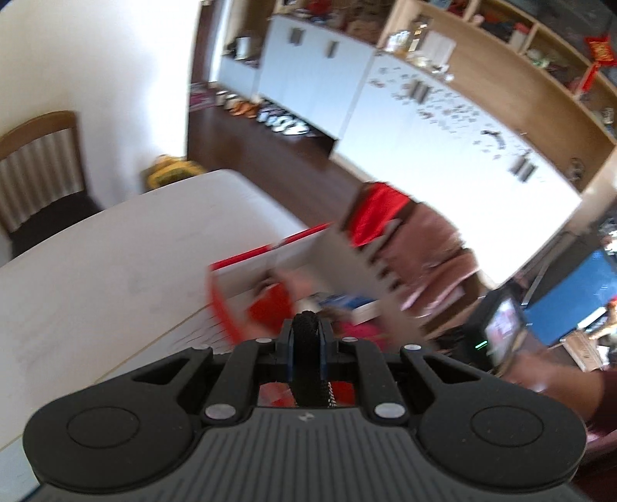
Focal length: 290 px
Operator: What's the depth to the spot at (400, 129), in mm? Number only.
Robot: 1792
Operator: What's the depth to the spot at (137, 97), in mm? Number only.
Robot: 916
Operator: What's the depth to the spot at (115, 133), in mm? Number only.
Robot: 956
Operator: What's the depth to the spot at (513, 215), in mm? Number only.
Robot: 1528
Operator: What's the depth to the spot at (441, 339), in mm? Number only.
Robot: 374
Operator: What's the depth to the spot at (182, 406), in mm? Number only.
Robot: 63
